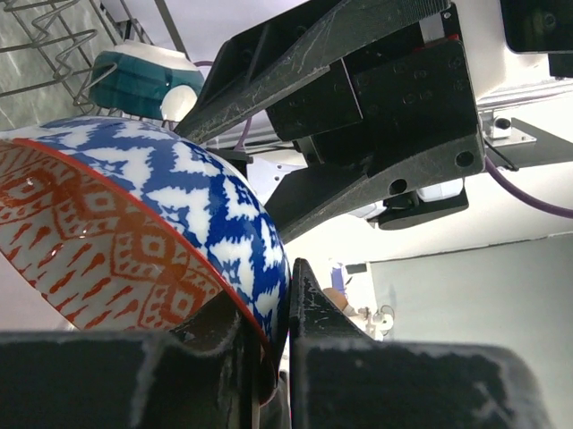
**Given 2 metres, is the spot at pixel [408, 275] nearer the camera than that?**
nope

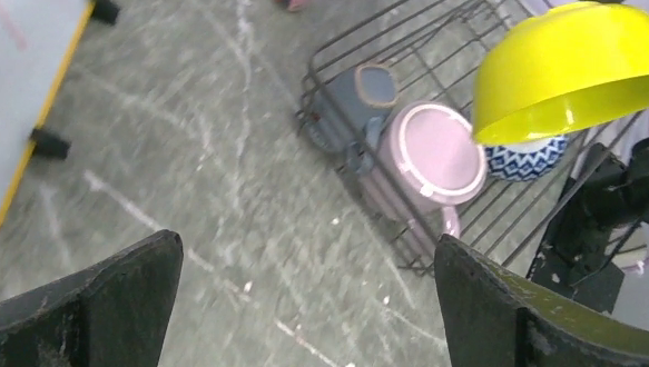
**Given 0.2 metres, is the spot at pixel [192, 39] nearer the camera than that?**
nope

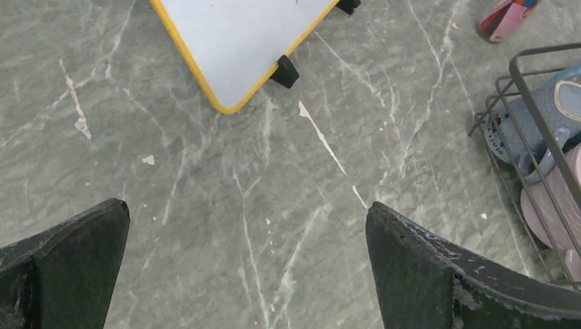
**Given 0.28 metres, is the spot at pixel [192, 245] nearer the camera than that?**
nope

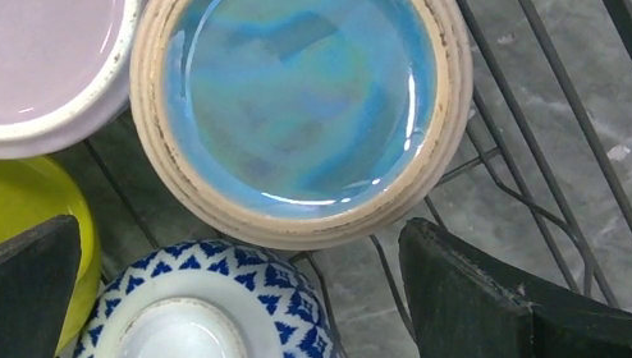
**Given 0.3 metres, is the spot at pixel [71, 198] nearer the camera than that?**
yep

